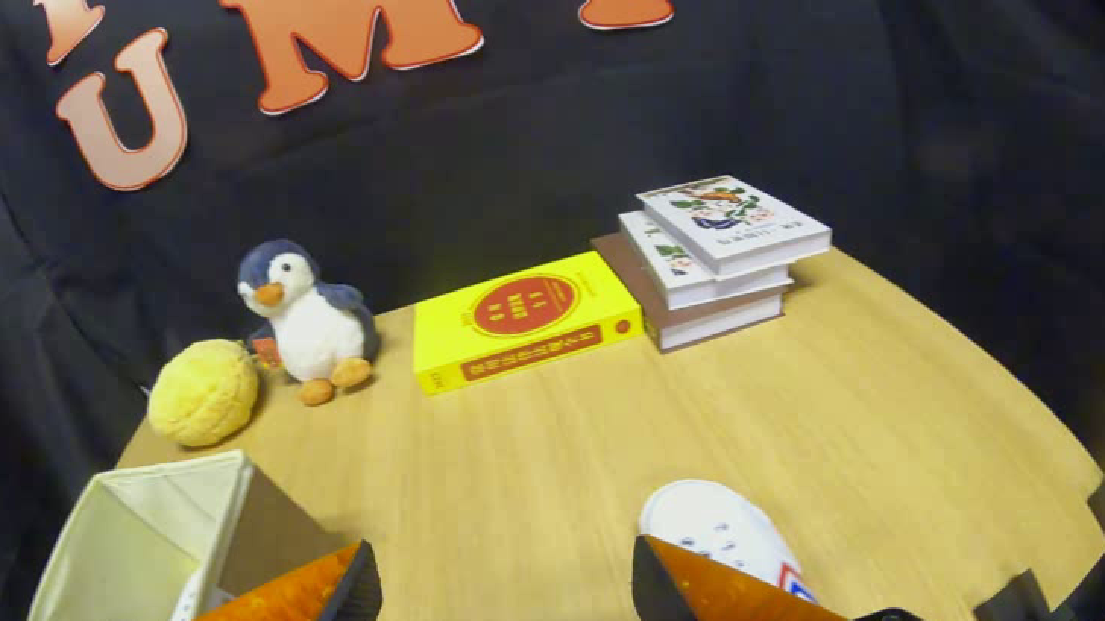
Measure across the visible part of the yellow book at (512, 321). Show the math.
True span ≈ 26.2 cm
Opposite edges: (415, 349), (627, 290)
Span in pixels = √((627 - 415)² + (349 - 290)²) = 220 px
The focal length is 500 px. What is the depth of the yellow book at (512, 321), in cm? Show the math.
Distance = focal length × true span / span in pixels = 500 × 26.2 / 220 = 59.5 cm
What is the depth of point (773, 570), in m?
0.236
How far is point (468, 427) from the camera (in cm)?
50.1
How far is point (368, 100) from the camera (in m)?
0.661
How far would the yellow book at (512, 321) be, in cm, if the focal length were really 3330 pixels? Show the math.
Distance = focal length × true span / span in pixels = 3330 × 26.2 / 220 = 396.6 cm
